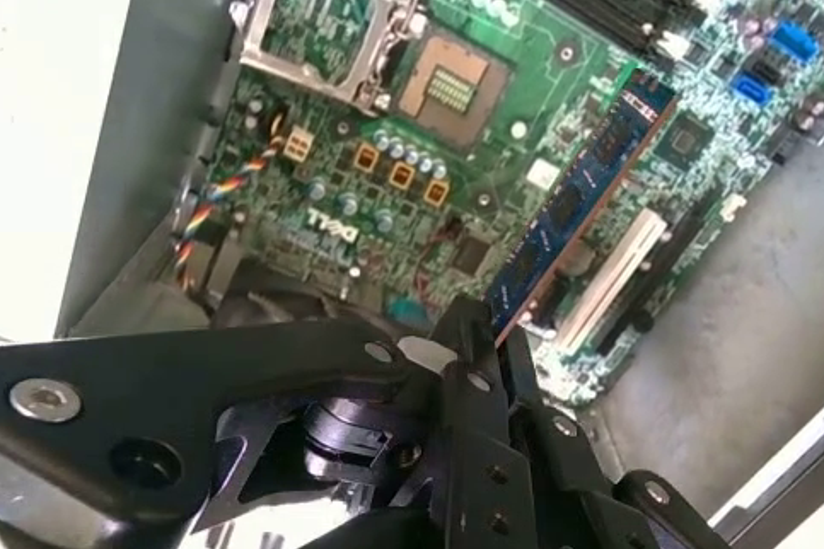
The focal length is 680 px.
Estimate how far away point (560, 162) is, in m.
0.33
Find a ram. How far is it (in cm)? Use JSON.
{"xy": [592, 181], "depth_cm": 14.4}
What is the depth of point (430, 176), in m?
0.33
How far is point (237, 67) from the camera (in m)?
0.30
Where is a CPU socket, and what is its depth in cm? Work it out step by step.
Location: (454, 89)
Edge pixels: (430, 131), (473, 46)
Span in the image = √((473 − 430)² + (131 − 46)²) = 95 px
Physical span ≈ 4.1 cm
Depth = focal length × physical span / span in the image = 680 × 4.1 / 95 = 29.3 cm
